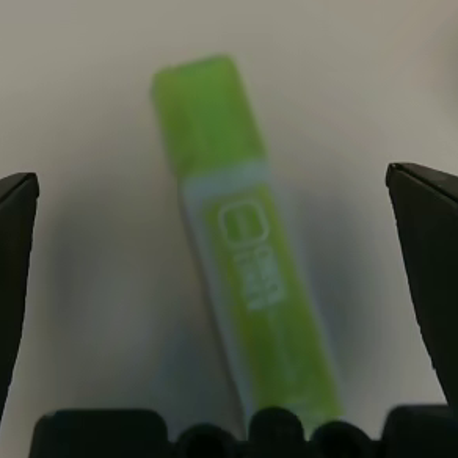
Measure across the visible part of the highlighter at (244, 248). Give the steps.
Real size ≈ 2.4 cm
Edge pixels: (199, 263), (287, 235)
Apparent size = sqrt((287 - 199)^2 + (263 - 235)^2) = 92 px
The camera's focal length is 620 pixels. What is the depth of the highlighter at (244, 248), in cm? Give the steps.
Depth = focal length * real size / apparent size = 620 * 2.4 / 92 = 16.2 cm
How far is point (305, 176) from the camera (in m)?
0.171
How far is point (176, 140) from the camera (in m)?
0.171
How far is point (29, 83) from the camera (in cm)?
18.7
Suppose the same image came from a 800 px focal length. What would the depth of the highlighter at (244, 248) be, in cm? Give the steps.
Depth = focal length * real size / apparent size = 800 * 2.4 / 92 = 20.9 cm
